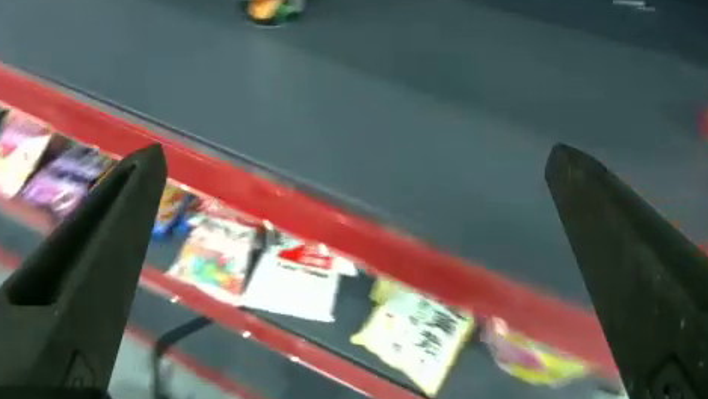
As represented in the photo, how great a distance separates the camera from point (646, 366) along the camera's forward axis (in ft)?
0.304

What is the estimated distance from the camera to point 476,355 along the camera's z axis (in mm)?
745

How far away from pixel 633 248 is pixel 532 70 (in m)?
0.410

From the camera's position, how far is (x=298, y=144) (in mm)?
400

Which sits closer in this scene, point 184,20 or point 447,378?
point 184,20

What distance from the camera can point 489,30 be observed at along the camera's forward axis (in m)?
0.495

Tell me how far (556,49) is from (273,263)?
1.568 feet

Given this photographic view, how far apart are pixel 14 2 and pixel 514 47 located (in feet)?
1.635

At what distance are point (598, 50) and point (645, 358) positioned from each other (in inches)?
18.34

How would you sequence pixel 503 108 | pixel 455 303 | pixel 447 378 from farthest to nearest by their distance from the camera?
pixel 447 378 > pixel 503 108 > pixel 455 303

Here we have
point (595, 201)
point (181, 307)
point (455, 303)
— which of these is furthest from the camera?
point (181, 307)

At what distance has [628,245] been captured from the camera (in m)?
0.096

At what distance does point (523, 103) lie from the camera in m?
0.444

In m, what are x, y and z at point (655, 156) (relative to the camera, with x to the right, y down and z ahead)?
(0.241, -0.035, 0.423)

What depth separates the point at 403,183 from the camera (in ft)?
1.272

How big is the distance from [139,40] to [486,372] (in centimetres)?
62.2

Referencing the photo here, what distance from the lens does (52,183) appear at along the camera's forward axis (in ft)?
2.710

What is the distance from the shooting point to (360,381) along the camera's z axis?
73.3cm

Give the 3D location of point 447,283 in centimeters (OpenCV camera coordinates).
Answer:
(6.6, 6.1, 37.1)

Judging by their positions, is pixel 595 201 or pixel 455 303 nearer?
pixel 595 201

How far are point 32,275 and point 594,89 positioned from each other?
18.75 inches

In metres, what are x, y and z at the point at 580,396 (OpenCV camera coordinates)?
(0.311, 0.274, 0.735)

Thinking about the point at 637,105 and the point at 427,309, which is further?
the point at 427,309
